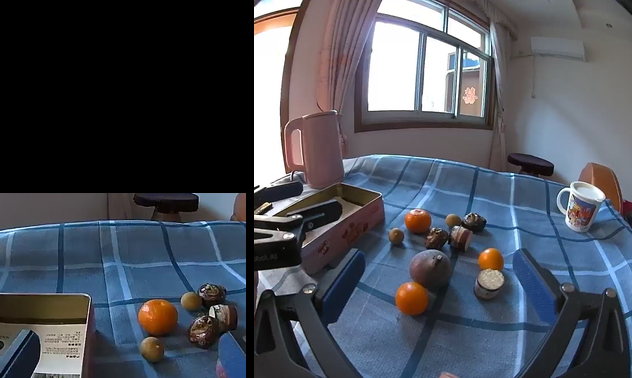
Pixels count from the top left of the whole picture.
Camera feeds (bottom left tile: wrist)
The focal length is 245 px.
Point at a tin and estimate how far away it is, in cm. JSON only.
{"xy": [45, 309], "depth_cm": 29.0}
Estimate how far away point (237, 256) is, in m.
0.483
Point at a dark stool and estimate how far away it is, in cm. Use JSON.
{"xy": [165, 201], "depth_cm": 211.2}
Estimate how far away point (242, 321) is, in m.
0.304
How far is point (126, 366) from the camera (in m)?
0.242
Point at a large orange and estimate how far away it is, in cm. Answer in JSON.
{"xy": [157, 317], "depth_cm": 27.6}
